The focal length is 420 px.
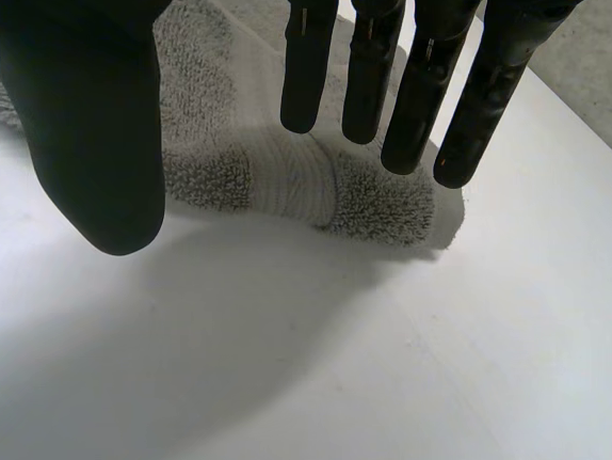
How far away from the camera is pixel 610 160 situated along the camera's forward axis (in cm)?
53.9

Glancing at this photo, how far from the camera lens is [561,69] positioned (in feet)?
1.925

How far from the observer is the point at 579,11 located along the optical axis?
555mm

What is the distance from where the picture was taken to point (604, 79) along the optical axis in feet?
1.824

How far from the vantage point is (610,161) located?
0.536m

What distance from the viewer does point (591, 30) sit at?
55.1cm

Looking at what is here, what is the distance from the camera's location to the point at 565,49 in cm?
57.7
